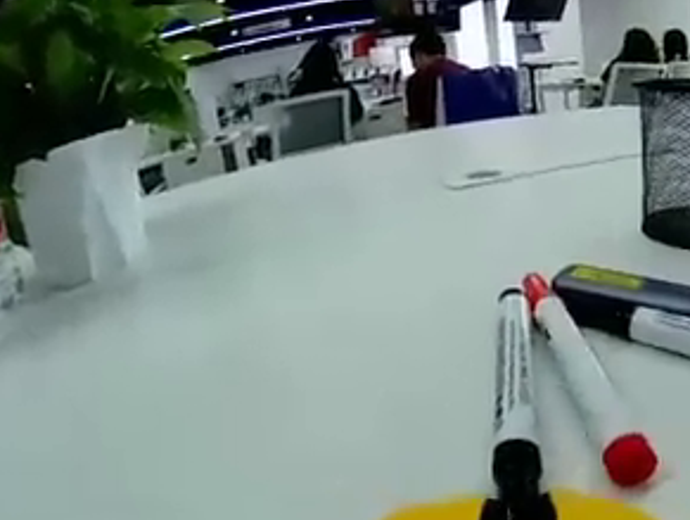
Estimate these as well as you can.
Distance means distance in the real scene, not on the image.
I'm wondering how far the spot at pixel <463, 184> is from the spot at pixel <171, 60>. 33.6 centimetres
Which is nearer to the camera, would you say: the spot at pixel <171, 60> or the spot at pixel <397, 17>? the spot at pixel <171, 60>
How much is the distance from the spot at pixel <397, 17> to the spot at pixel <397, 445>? 349.5 centimetres
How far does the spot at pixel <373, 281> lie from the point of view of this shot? 29.2 centimetres
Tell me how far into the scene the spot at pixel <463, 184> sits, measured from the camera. 47.2 centimetres
